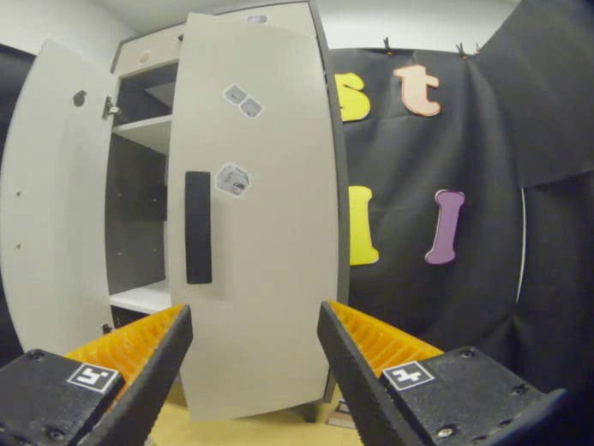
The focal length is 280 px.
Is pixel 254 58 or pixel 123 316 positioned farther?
pixel 123 316

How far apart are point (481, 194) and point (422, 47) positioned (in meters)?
0.802

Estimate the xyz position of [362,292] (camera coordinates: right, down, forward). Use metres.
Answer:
(0.230, 0.269, 0.905)

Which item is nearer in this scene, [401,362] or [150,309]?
[401,362]

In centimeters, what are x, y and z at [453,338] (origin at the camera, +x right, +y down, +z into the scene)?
(64.2, 52.4, 88.1)

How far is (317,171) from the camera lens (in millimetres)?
431

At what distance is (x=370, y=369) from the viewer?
0.089 metres

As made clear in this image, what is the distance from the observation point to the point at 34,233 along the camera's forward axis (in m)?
0.305

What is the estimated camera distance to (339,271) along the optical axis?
438 mm

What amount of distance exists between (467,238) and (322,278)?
0.736 m

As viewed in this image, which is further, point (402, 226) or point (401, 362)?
point (402, 226)

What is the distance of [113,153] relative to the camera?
502 mm

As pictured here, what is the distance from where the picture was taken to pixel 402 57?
3.104 ft

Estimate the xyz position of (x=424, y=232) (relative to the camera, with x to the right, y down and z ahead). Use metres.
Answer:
(0.449, 0.043, 0.889)

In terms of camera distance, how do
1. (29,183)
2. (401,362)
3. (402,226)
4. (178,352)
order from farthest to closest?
(402,226) > (29,183) > (178,352) > (401,362)

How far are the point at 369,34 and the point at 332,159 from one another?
43.41 inches

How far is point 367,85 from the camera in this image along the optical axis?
37.52 inches

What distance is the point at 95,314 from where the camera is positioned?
0.450 m

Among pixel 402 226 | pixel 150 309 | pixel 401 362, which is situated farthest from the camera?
pixel 402 226

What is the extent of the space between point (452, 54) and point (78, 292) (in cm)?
165.3

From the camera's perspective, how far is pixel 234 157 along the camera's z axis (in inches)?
15.00

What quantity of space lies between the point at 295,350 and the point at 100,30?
2436mm

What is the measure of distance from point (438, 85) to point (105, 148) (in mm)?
1208
